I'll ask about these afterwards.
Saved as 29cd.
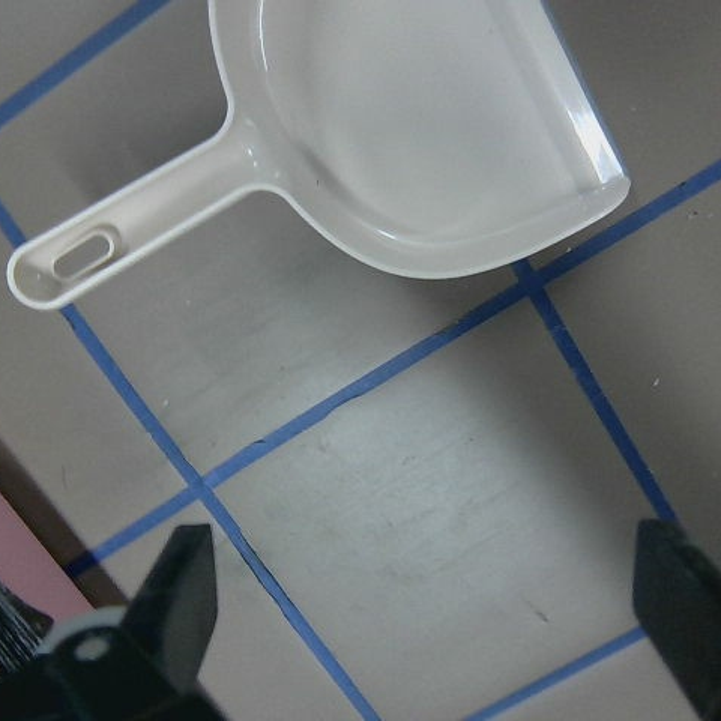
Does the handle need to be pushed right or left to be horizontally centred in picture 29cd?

right

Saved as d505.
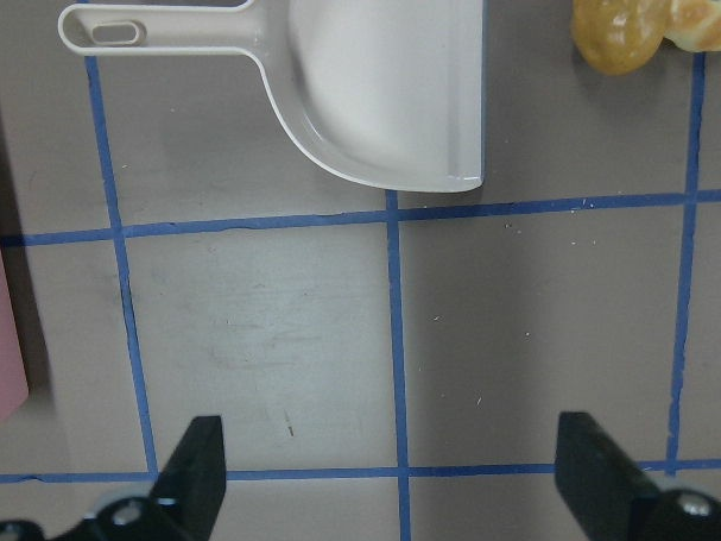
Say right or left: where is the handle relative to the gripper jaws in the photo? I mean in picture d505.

left

